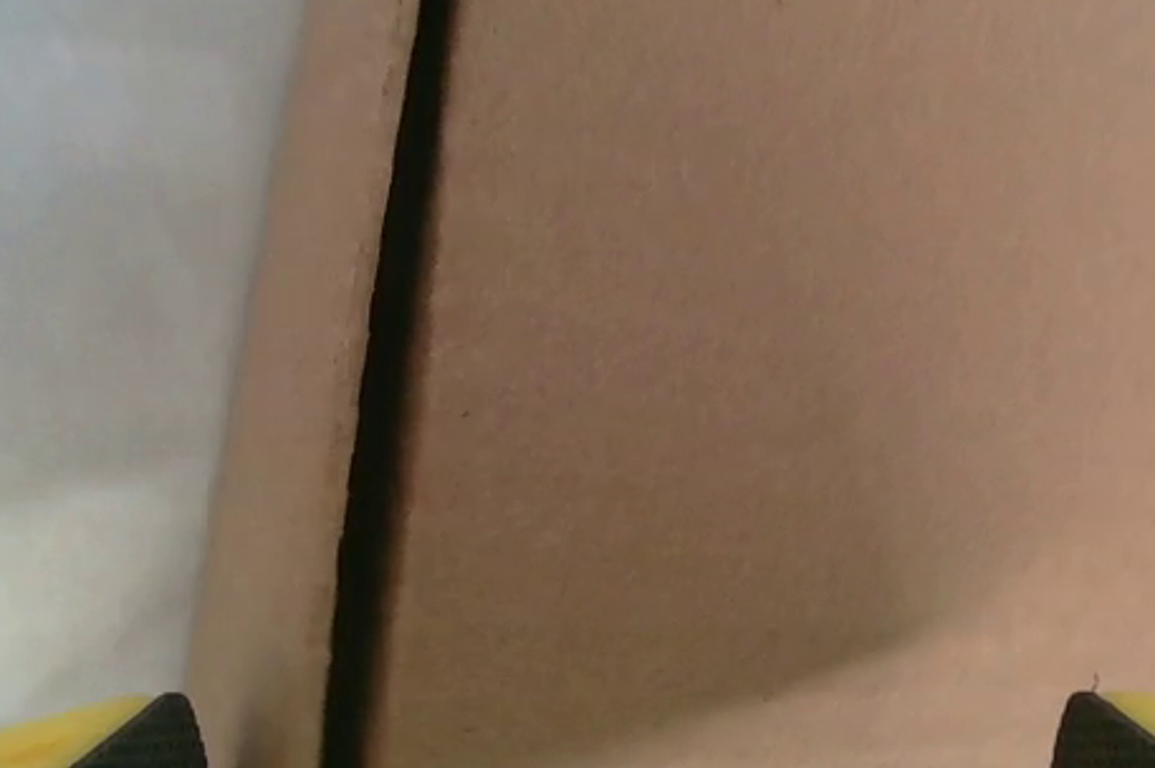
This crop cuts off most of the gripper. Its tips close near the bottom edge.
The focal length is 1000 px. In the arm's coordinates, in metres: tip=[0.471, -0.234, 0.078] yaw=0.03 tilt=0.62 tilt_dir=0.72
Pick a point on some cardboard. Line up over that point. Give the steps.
Cardboard: pixel (835, 269)
Going straight down, the gripper lands at: (516, 658)
Gap right in the picture ≈ 0.044 m
Gap up in the picture ≈ 0.046 m
Picture right, in the arm's axes = (cos(yaw), sin(yaw)) = (cos(0.03), sin(0.03)) = (1.000, 0.030)
Picture up, in the arm's axes = (-sin(yaw), cos(yaw)) = (-0.030, 1.000)
Move = gap right × picture right + gap up × picture up = 0.044 × (1.000, 0.030) + 0.046 × (-0.030, 1.000) = (0.043, 0.047) m
Target = tip + move = (0.471, -0.234) + (0.043, 0.047) = (0.514, -0.187) m
Length of the move = √(0.043² + 0.047²) = 0.064 m
Lined up already (within 0.02 m)? 0.064 ≥ 0.02, so no
